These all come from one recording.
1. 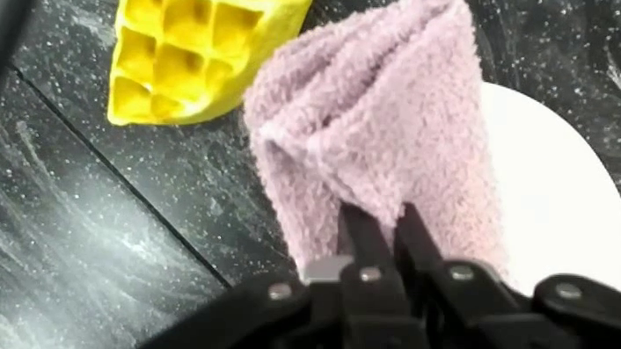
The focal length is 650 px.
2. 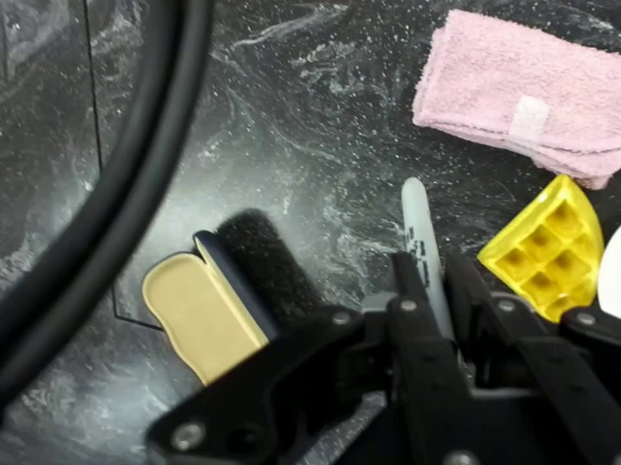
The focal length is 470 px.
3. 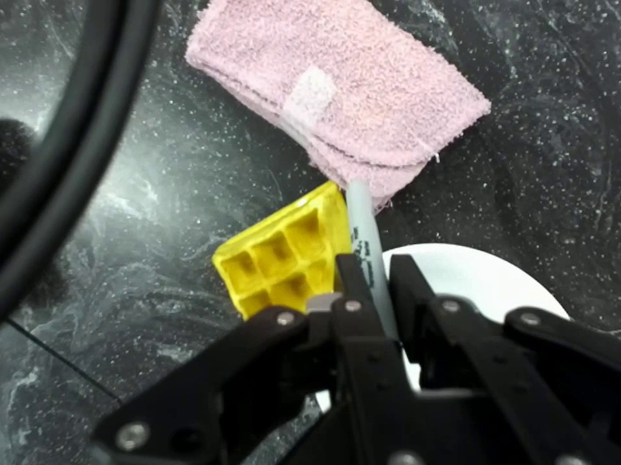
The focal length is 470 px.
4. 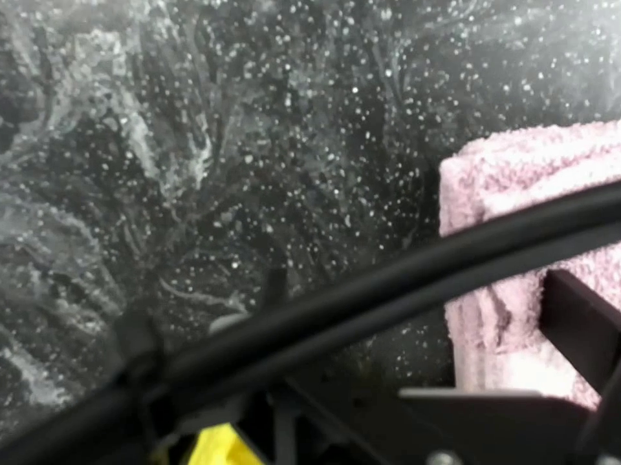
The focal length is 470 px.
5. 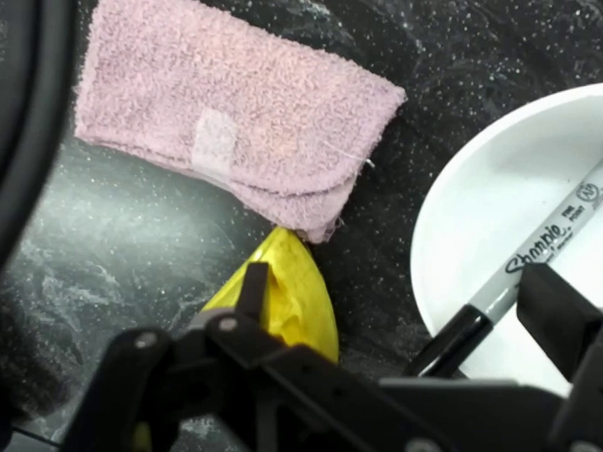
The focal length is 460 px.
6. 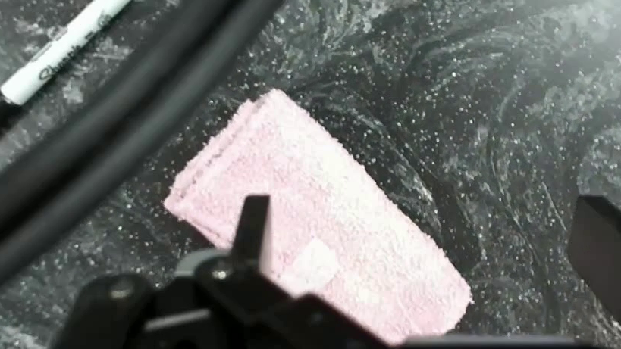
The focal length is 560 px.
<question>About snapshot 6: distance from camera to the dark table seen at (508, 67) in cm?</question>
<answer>around 28.5 centimeters</answer>
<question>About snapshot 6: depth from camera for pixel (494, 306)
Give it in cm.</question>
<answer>around 30.4 centimeters</answer>
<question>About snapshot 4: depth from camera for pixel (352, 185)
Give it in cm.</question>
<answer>around 17.0 centimeters</answer>
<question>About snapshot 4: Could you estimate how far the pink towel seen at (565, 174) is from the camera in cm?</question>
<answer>around 13.1 centimeters</answer>
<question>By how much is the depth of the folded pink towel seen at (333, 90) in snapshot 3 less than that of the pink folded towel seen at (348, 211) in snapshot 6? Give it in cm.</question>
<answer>3.6 centimeters</answer>
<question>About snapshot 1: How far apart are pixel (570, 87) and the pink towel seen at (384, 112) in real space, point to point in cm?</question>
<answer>around 11.7 centimeters</answer>
